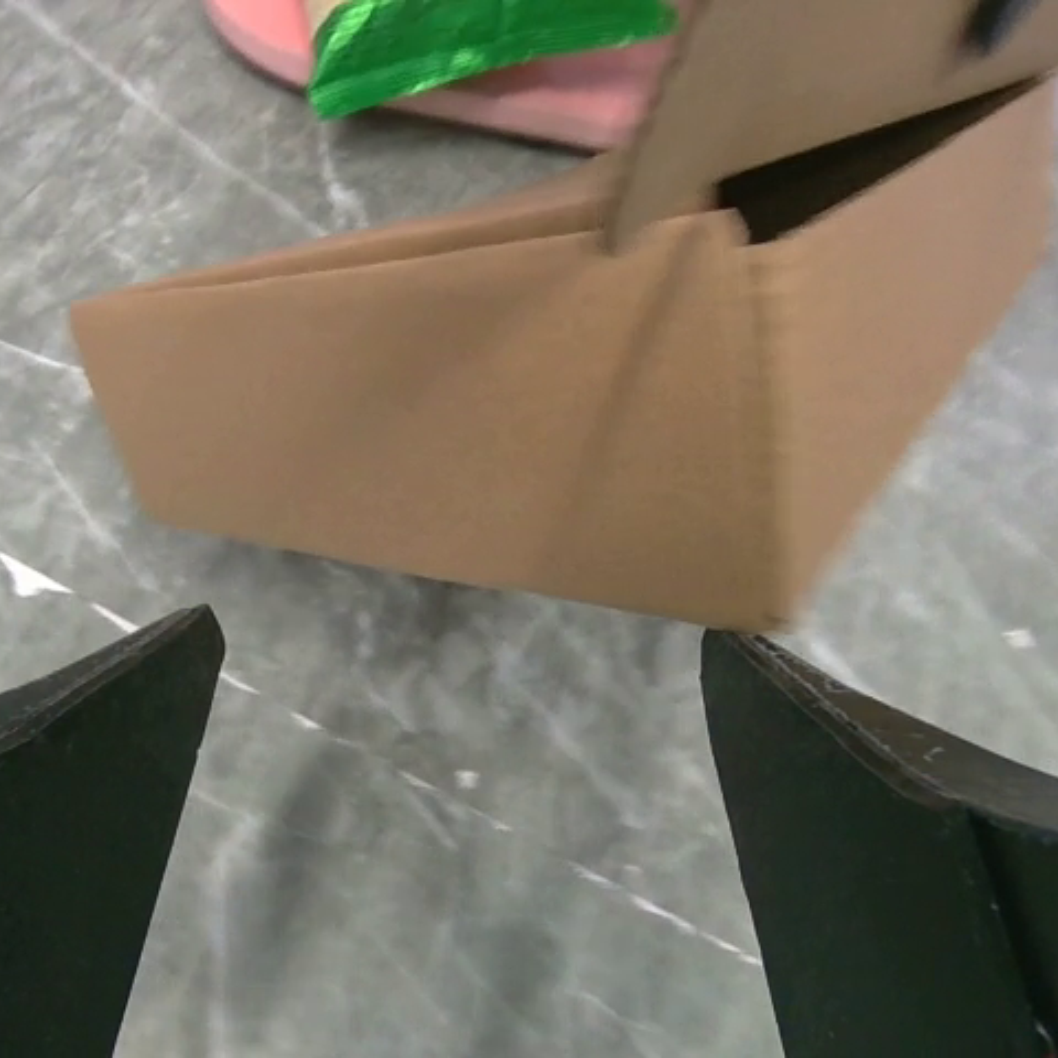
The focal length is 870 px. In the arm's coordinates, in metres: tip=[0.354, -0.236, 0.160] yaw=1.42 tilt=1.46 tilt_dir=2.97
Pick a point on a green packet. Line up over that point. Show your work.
Green packet: at (378, 49)
Going straight down, the gripper lands at: (395, 839)
Offset right in the image ≈ -0.036 m
Offset up in the image ≈ 0.325 m
Image right, in the arm's axes = (cos(yaw), sin(yaw)) = (cos(1.42), sin(1.42)) = (0.150, 0.989)
Image up, in the arm's axes = (-sin(yaw), cos(yaw)) = (-0.989, 0.150)
Move = offset right * image right + offset up * image up = -0.036 * (0.150, 0.989) + 0.325 * (-0.989, 0.150) = (-0.327, 0.013) m
Target = tip + move = (0.354, -0.236) + (-0.327, 0.013) = (0.027, -0.223) m
Length of the move = sqrt((-0.327)^2 + 0.013^2) = 0.327 m
Already lined up (within 0.02 m)? 0.327 >= 0.02, so no
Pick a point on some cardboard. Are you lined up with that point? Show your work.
Cardboard: at (629, 384)
Going straight down, the gripper lands at: (395, 839)
Offset right in the image ≈ 0.019 m
Offset up in the image ≈ 0.021 m
Image right, in the arm's axes = (cos(yaw), sin(yaw)) = (cos(1.42), sin(1.42)) = (0.150, 0.989)
Image up, in the arm's axes = (-sin(yaw), cos(yaw)) = (-0.989, 0.150)
Move = offset right * image right + offset up * image up = 0.019 * (0.150, 0.989) + 0.021 * (-0.989, 0.150) = (-0.018, 0.022) m
Target = tip + move = (0.354, -0.236) + (-0.018, 0.022) = (0.336, -0.214) m
Length of the move = sqrt((-0.018)^2 + 0.022^2) = 0.028 m
Lined up (within 0.02 m)? 0.028 >= 0.02, so no
